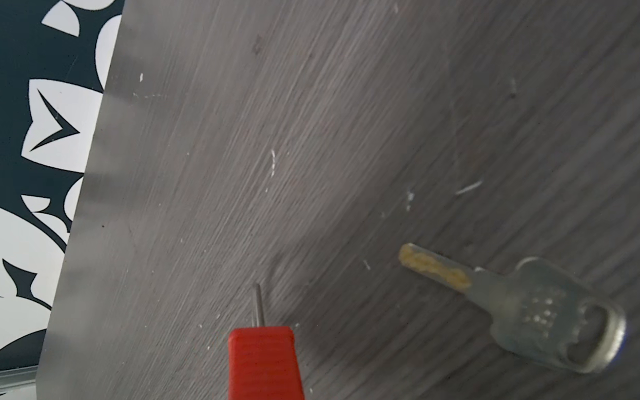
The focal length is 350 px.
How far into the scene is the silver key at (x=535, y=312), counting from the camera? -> 93 millimetres
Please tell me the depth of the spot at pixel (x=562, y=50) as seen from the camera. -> 98 millimetres
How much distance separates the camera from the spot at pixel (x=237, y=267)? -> 180 millimetres
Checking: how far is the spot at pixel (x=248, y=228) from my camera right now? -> 176 millimetres
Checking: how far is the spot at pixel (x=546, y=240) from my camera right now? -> 94 millimetres
